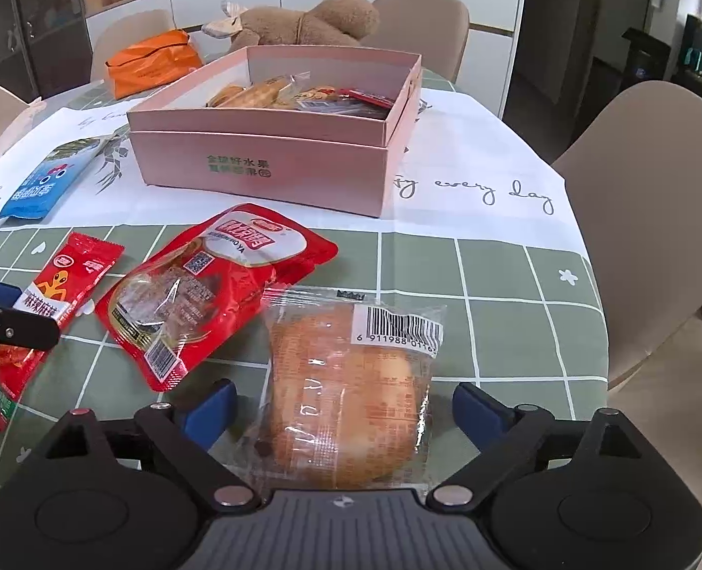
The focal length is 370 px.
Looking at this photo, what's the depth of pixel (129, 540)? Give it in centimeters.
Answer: Approximately 3.8 cm
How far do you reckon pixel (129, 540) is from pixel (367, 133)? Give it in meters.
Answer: Approximately 0.207 m
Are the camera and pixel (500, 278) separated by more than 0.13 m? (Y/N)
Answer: Y
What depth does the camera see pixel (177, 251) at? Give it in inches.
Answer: Approximately 7.9 in
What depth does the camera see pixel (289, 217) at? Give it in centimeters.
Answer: Approximately 24.0 cm
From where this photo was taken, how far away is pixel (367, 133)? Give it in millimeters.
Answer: Approximately 198 mm
